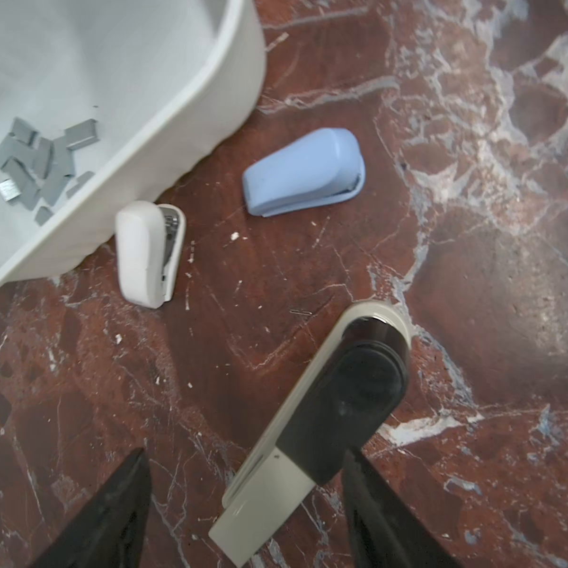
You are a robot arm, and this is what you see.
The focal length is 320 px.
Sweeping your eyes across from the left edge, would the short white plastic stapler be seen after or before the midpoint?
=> Before
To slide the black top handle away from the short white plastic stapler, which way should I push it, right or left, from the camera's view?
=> Right
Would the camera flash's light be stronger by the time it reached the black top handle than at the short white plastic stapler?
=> Yes
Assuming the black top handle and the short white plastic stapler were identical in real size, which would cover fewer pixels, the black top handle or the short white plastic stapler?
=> The short white plastic stapler
